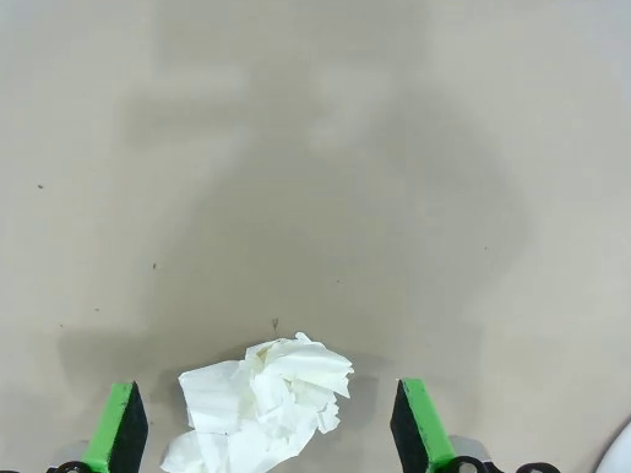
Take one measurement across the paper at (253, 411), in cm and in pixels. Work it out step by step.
Actual span ~ 3.7 cm
Edge pixels: (219, 362), (287, 459)
Span in pixels = sqrt((287 - 219)**2 + (459 - 362)**2) = 118 px
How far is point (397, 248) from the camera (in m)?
0.137
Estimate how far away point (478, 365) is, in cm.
15.9
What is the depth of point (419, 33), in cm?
11.0
